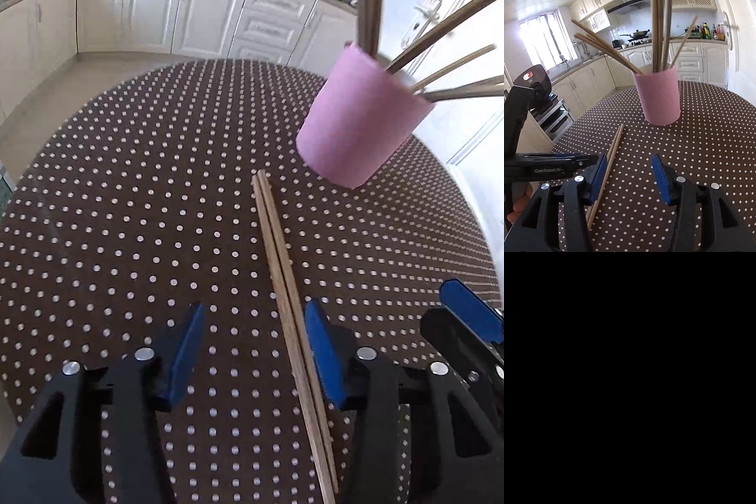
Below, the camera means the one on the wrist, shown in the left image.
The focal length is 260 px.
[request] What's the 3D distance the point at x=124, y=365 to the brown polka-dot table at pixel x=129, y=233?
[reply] 94 millimeters
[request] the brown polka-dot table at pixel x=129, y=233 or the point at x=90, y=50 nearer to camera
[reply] the brown polka-dot table at pixel x=129, y=233
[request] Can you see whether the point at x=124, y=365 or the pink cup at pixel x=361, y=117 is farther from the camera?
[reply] the pink cup at pixel x=361, y=117
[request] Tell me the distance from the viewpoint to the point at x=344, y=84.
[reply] 148 millimeters
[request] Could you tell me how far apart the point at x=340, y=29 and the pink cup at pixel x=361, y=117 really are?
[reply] 1593 millimeters
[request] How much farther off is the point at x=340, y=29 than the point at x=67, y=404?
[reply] 996 millimeters
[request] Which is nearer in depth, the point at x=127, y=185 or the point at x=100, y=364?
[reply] the point at x=100, y=364
